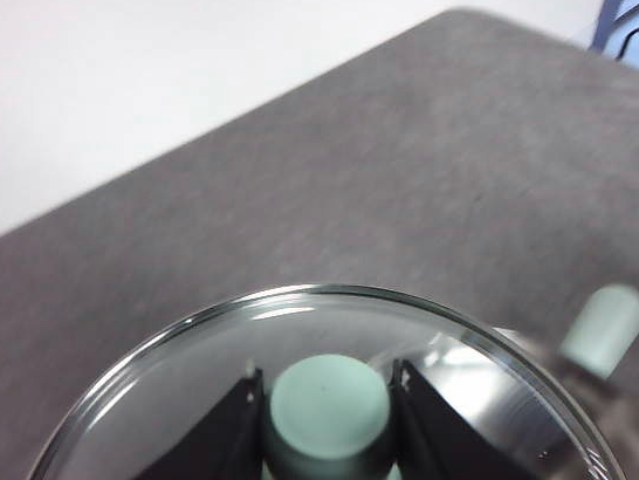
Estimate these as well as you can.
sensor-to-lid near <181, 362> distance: 7.0 inches
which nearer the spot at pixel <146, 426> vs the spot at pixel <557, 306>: the spot at pixel <146, 426>
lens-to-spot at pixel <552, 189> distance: 21.5 inches
